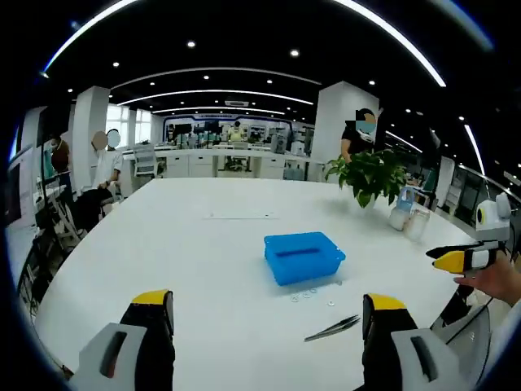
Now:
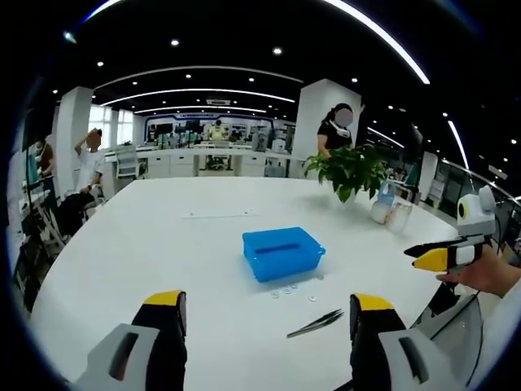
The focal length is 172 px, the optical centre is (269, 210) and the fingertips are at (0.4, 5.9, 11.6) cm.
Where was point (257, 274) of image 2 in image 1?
[278, 278]
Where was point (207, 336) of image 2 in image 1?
[223, 335]
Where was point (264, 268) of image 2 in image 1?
[284, 271]
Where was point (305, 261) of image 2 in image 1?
[325, 265]
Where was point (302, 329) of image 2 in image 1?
[320, 333]
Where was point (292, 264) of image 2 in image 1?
[312, 268]
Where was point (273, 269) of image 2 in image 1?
[293, 272]
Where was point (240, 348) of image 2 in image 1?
[257, 350]
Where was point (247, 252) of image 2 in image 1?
[268, 256]
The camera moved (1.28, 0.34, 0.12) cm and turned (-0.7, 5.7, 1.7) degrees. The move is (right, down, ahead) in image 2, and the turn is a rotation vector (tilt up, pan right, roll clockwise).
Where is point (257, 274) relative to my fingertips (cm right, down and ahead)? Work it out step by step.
In image 1: (278, 278)
Lens distortion: small
With the camera's turn undone = (278, 278) rotated by (0.7, -5.7, -1.7) degrees = (263, 275)
Shift in x = 263 − 257 = 6 px, too small to triangulate
Estimated depth ≈ 32.8 cm
Right of the camera ≈ -2.4 cm
Down from the camera ≈ 12.9 cm
From the fingertips = (right, down, depth) − fingertips = (-2.4, 12.9, 32.8) − (0.4, 5.9, 11.6) = (-2.8, 7.0, 21.2) cm
Would closing now pinch that exact spot? no
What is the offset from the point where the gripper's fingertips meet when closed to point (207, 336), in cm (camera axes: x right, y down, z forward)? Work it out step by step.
In image 1: (223, 335)
Lens distortion: too large to triangulate
Estimated depth ≈ 20.5 cm
Right of the camera ≈ -9.9 cm
Down from the camera ≈ 19.8 cm
From the fingertips = (right, down, depth) − fingertips = (-9.9, 19.8, 20.5) − (0.4, 5.9, 11.6) = (-10.3, 13.9, 8.9) cm
Would closing now pinch that exact spot? no
